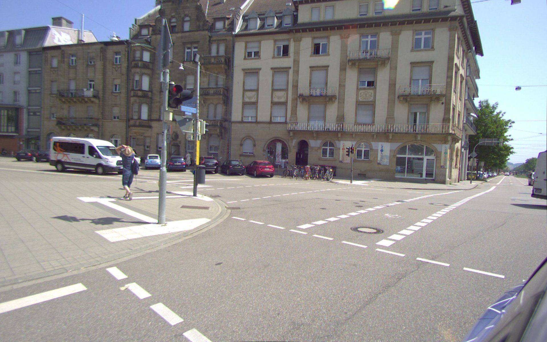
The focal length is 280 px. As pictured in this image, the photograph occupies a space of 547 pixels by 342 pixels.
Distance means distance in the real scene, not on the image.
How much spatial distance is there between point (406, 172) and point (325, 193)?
17.6 metres

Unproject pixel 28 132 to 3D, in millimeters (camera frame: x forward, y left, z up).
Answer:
(43058, 36663, 5080)

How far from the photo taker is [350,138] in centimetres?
2967

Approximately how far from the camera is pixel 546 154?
516 inches

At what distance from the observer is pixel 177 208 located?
28.5ft

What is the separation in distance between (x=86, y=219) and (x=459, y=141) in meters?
34.0

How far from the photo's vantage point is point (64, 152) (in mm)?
20620

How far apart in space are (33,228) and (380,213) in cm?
895

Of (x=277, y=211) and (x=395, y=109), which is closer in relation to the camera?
(x=277, y=211)

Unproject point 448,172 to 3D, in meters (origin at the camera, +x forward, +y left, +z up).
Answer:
(27.20, -17.16, -0.45)

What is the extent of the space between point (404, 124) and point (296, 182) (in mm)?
14091

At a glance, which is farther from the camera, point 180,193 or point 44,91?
point 44,91

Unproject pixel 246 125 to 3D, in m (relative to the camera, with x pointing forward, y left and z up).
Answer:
(32.87, 2.75, 4.76)

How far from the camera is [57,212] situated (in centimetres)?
693

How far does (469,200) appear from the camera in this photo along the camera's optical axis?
13872 mm

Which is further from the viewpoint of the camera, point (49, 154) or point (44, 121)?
point (44, 121)

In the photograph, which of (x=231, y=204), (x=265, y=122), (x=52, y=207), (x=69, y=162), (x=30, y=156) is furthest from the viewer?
(x=30, y=156)

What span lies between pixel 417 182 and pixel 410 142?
4.29m

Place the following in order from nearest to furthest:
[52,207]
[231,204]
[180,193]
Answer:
[52,207] → [231,204] → [180,193]

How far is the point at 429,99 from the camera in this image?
90.6ft

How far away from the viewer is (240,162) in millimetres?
27013

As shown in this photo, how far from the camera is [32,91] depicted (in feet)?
143

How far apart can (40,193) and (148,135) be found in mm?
28941
